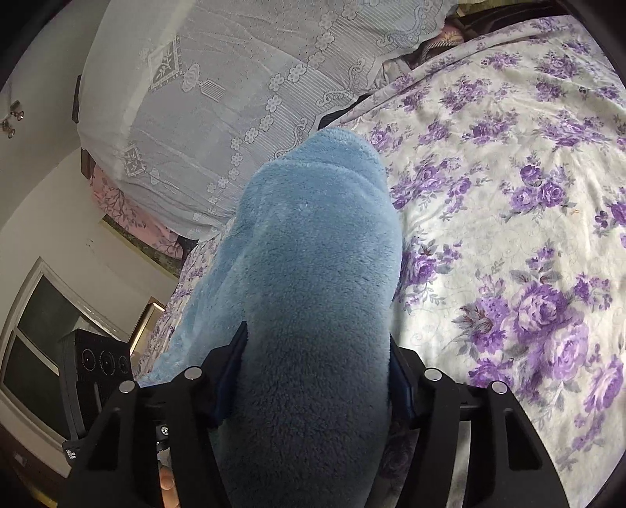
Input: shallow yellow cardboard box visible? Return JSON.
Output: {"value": false}
